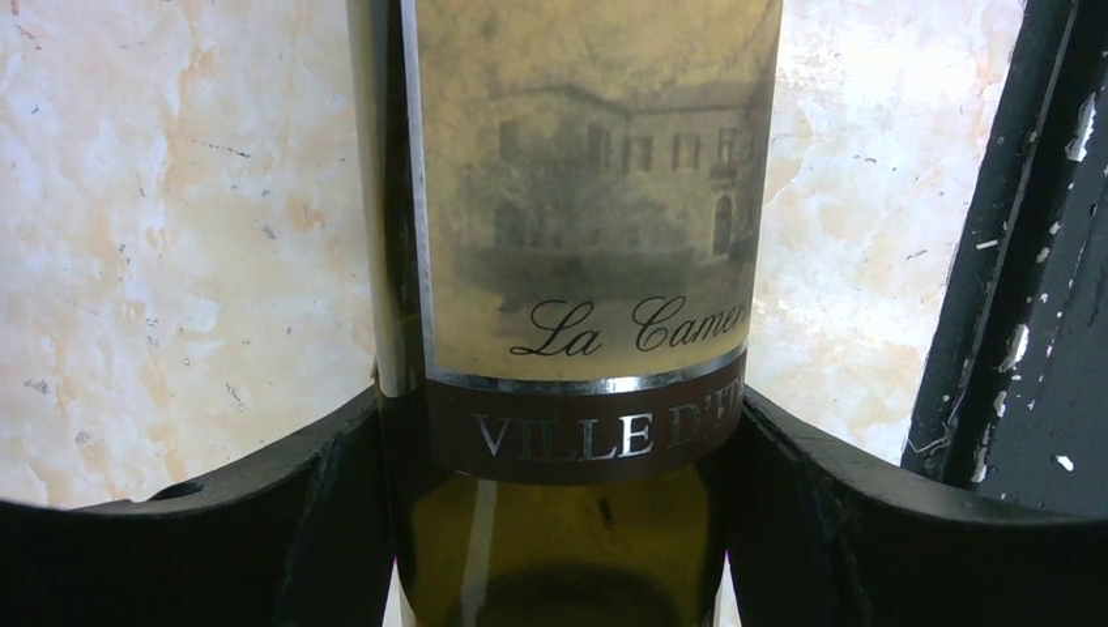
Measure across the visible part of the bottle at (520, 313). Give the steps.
Actual size ≈ 6.3 cm
Edges: (374, 313), (749, 313)
Apparent size = 749 - 374 = 375 px
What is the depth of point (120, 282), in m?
0.204
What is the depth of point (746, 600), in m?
0.114
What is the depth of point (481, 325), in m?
0.080
